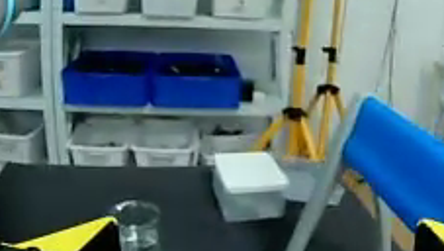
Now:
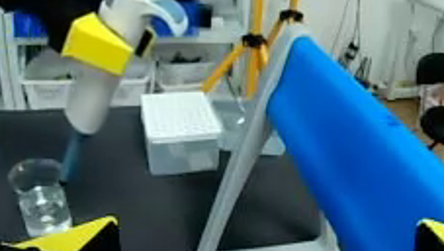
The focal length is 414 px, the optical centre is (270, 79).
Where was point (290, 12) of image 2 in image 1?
[327, 86]
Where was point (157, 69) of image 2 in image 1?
[200, 140]
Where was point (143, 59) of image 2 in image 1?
[187, 131]
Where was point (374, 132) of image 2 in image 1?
[430, 153]
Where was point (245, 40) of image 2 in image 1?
[285, 112]
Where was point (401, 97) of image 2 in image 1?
hidden
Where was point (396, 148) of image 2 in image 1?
out of view
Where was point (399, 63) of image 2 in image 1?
[431, 133]
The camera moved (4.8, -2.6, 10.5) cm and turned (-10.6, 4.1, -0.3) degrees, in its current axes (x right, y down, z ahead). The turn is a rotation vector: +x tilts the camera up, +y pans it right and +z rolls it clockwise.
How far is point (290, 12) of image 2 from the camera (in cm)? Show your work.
In image 1: (327, 86)
Lens distortion: small
Corrected for the turn = (327, 86) rotated by (10.6, -4.1, 0.3) degrees = (298, 9)
Shift in x = 298 - 290 = 8 px, too small to triangulate
Estimated depth: about 202.8 cm
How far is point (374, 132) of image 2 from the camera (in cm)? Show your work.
In image 1: (430, 153)
Lens distortion: too large to triangulate
Estimated depth: about 20.4 cm
